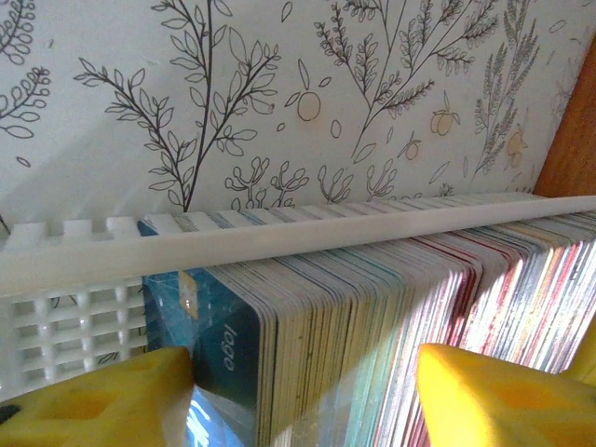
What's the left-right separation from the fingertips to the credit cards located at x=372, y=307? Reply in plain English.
Roughly 0.014 m to the right for the credit cards located at x=372, y=307.
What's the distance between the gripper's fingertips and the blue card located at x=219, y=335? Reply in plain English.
0.029 m from the fingertips.
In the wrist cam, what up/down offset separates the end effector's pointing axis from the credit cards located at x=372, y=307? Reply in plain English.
Estimate: 0.022 m up.
